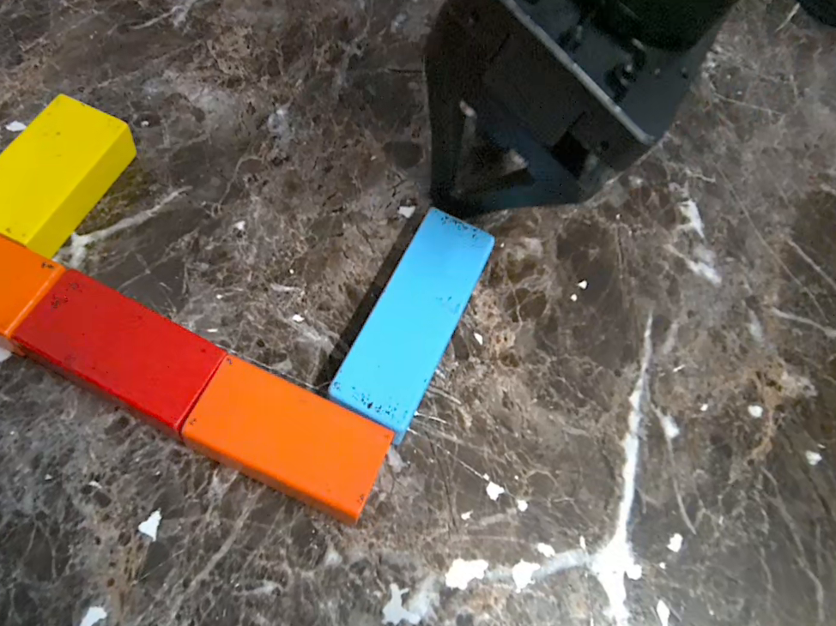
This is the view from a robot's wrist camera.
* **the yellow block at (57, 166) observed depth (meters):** 0.21
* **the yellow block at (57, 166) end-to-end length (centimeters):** 6
